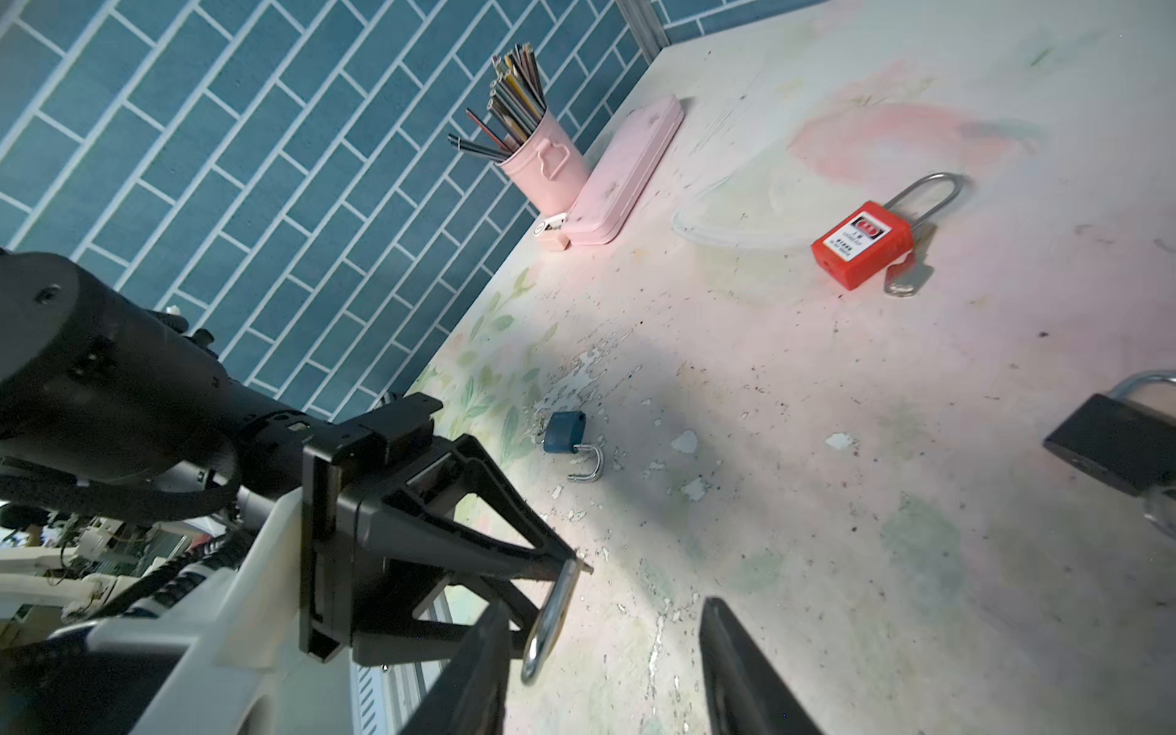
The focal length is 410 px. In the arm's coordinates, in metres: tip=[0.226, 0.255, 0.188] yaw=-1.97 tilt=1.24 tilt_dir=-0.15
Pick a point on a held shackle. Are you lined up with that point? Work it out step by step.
Held shackle: pixel (549, 628)
Going straight down, the gripper lands at: (801, 688)
Gap right in the picture: about -0.053 m
Gap up in the picture: about 0.011 m
Picture right, in the arm's axes = (cos(yaw), sin(yaw)) = (cos(-1.97), sin(-1.97)) = (-0.389, -0.921)
Picture up, in the arm's axes = (-sin(yaw), cos(yaw)) = (0.921, -0.389)
Move = gap right * picture right + gap up * picture up = -0.053 * (-0.389, -0.921) + 0.011 * (0.921, -0.389) = (0.031, 0.045) m
Target = tip + move = (0.226, 0.255) + (0.031, 0.045) = (0.257, 0.300) m
Distance to move = sqrt(0.031^2 + 0.045^2) = 0.055 m
Lined up (within 0.02 m)? 0.055 >= 0.02, so no
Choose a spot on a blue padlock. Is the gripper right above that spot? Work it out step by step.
Blue padlock: pixel (566, 433)
Going straight down, the gripper lands at: (801, 688)
Gap right in the picture: about -0.141 m
Gap up in the picture: about 0.183 m
Picture right, in the arm's axes = (cos(yaw), sin(yaw)) = (cos(-1.97), sin(-1.97)) = (-0.389, -0.921)
Picture up, in the arm's axes = (-sin(yaw), cos(yaw)) = (0.921, -0.389)
Move = gap right * picture right + gap up * picture up = -0.141 * (-0.389, -0.921) + 0.183 * (0.921, -0.389) = (0.223, 0.059) m
Target = tip + move = (0.226, 0.255) + (0.223, 0.059) = (0.449, 0.314) m
Distance to move = sqrt(0.223^2 + 0.059^2) = 0.231 m
Lined up (within 0.02 m)? 0.231 >= 0.02, so no
